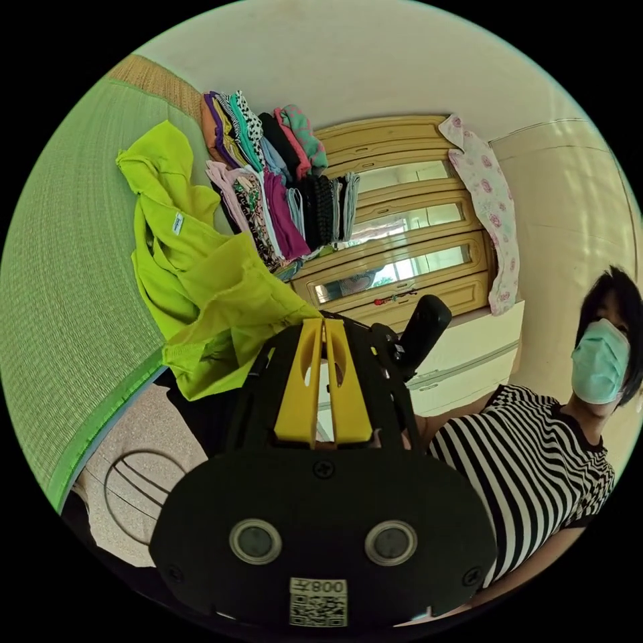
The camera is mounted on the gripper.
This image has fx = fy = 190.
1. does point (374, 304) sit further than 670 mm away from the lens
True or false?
True
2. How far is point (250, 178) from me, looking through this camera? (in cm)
It's about 48.7 cm away.
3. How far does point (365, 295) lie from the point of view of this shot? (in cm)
Its depth is about 157.5 cm.
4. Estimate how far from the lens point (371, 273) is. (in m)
That's 1.498 m.
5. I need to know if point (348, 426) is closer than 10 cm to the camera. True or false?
True
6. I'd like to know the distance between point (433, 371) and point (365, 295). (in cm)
The distance is about 121.3 cm.
